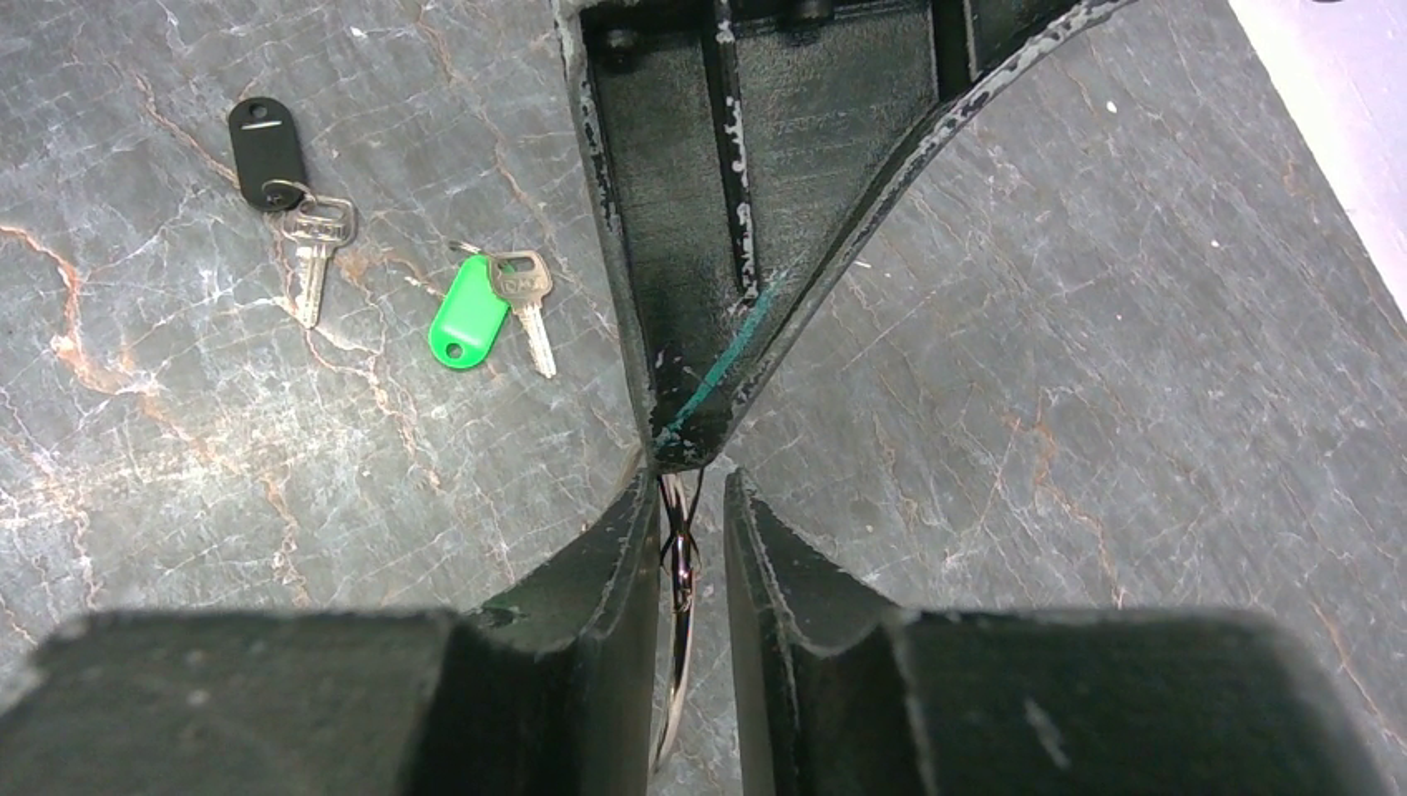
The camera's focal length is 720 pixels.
The green key at pixel [472, 314] lies at roughly 0.270 m from the camera.
The estimated width of the green key at pixel [472, 314] is 0.023 m.
The span of the green key at pixel [472, 314] along its longest direction is 0.037 m.
